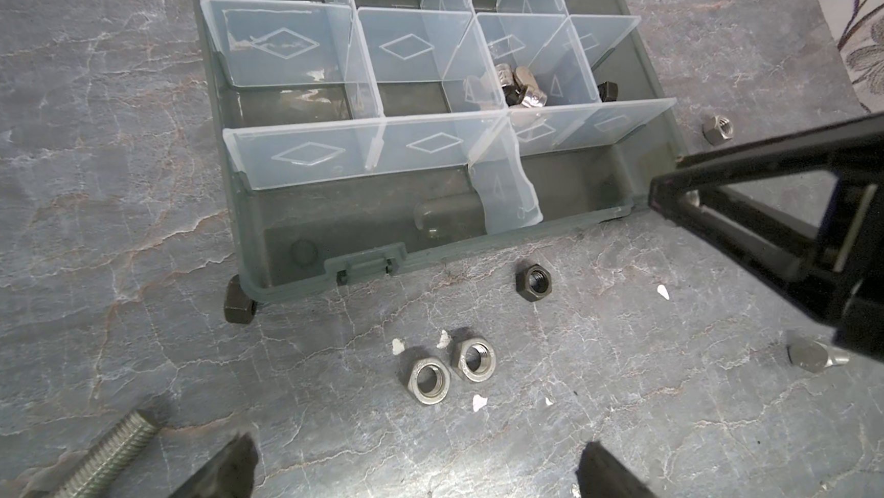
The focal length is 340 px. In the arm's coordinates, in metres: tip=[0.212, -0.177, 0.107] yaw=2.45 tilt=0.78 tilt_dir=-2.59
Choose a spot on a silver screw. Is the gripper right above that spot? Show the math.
Silver screw: pixel (127, 438)
Where the gripper would land: (356, 409)
Offset right in the image ≈ -0.101 m
Offset up in the image ≈ -0.005 m
Image right, in the arm's axes = (cos(yaw), sin(yaw)) = (cos(2.45), sin(2.45)) = (-0.770, 0.638)
Image up, in the arm's axes = (-sin(yaw), cos(yaw)) = (-0.638, -0.770)
Move = offset right · image right + offset up · image up = -0.101 · (-0.770, 0.638) + (-0.005) · (-0.638, -0.770) = (0.081, -0.061) m
Target = tip + move = (0.212, -0.177) + (0.081, -0.061) = (0.293, -0.238) m
Length of the move = √(0.081² + (-0.061)²) = 0.101 m
Lined up (within 0.02 m)? 0.101 ≥ 0.02, so no
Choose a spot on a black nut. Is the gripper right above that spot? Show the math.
Black nut: pixel (533, 278)
Where the gripper would land: (356, 409)
Offset right in the image ≈ 0.118 m
Offset up in the image ≈ 0.074 m
Image right, in the arm's axes = (cos(yaw), sin(yaw)) = (cos(2.45), sin(2.45)) = (-0.770, 0.638)
Image up, in the arm's axes = (-sin(yaw), cos(yaw)) = (-0.638, -0.770)
Move = offset right · image right + offset up · image up = 0.118 · (-0.770, 0.638) + 0.074 · (-0.638, -0.770) = (-0.138, 0.018) m
Target = tip + move = (0.212, -0.177) + (-0.138, 0.018) = (0.074, -0.159) m
Length of the move = √((-0.138)² + 0.018²) = 0.139 m
Lined up (within 0.02 m)? 0.139 ≥ 0.02, so no
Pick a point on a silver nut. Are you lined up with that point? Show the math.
Silver nut: pixel (717, 129)
Where the gripper would land: (356, 409)
Offset right in the image ≈ 0.329 m
Offset up in the image ≈ 0.219 m
Image right, in the arm's axes = (cos(yaw), sin(yaw)) = (cos(2.45), sin(2.45)) = (-0.770, 0.638)
Image up, in the arm's axes = (-sin(yaw), cos(yaw)) = (-0.638, -0.770)
Move = offset right · image right + offset up · image up = 0.329 · (-0.770, 0.638) + 0.219 · (-0.638, -0.770) = (-0.393, 0.041) m
Target = tip + move = (0.212, -0.177) + (-0.393, 0.041) = (-0.181, -0.136) m
Length of the move = √((-0.393)² + 0.041²) = 0.395 m
Lined up (within 0.02 m)? 0.395 ≥ 0.02, so no
